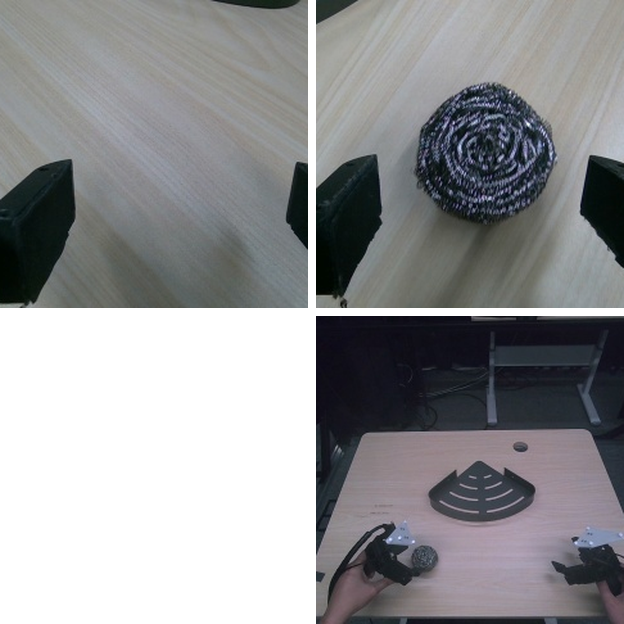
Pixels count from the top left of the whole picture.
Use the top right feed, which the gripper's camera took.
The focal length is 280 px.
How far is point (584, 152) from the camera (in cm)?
14.8
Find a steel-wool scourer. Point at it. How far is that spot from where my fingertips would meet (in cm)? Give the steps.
Where the fingertips would meet: pixel (481, 172), depth: about 11.4 cm
Steel-wool scourer: pixel (487, 153), depth: about 10.8 cm
Ahead = object depth - fingertip depth = 10.8 - 11.4 = -0.6 cm
Right of the fingertips: about 0.2 cm
Down from the fingertips: about -0.8 cm
Distance = sqrt(ahead^2 + right^2 + down^2) = sqrt((-0.6)^2 + 0.2^2 + (-0.8)^2) = 1.0 cm
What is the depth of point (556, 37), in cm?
16.7
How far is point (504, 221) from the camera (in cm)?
14.0
